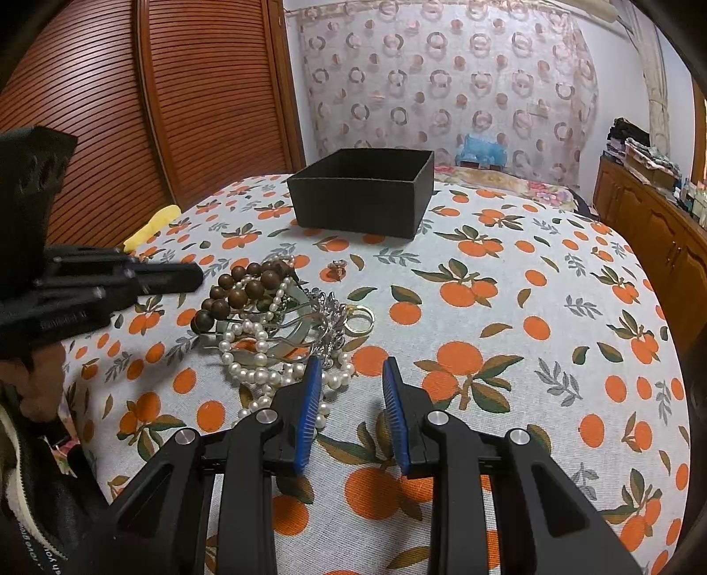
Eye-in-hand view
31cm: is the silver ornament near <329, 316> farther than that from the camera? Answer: no
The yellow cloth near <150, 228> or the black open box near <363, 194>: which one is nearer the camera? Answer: black open box
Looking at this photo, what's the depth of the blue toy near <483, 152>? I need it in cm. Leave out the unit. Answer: 161.2
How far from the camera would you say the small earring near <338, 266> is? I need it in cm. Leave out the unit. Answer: 22.0
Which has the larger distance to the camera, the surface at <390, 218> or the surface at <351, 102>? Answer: surface at <351, 102>
